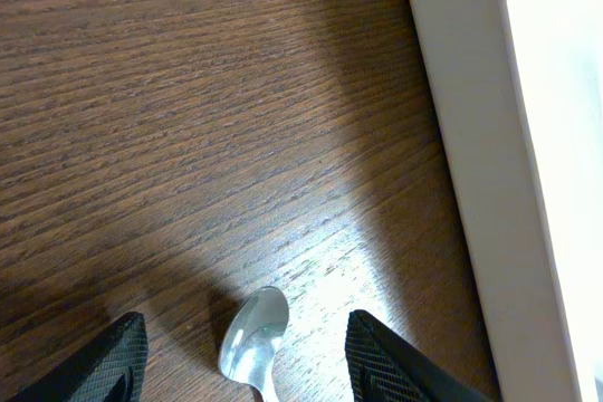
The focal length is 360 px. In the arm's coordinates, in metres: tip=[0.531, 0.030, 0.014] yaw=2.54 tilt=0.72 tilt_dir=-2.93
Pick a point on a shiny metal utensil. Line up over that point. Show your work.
Shiny metal utensil: at (256, 329)
Spot straight below the gripper: (207, 309)
Error right in the image ≈ 0.015 m
Error up in the image ≈ -0.007 m
Image right, in the arm's axes = (cos(yaw), sin(yaw)) = (cos(2.54), sin(2.54)) = (-0.824, 0.566)
Image up, in the arm's axes = (-sin(yaw), cos(yaw)) = (-0.566, -0.824)
Move = error right * image right + error up * image up = 0.015 * (-0.824, 0.566) + (-0.007) * (-0.566, -0.824) = (-0.008, 0.014) m
New position = tip + move = (0.531, 0.030) + (-0.008, 0.014) = (0.523, 0.044) m
Length of the move = sqrt((-0.008)^2 + 0.014^2) = 0.016 m
Lined up to begin with (within 0.02 m)? 0.016 < 0.02, so yes
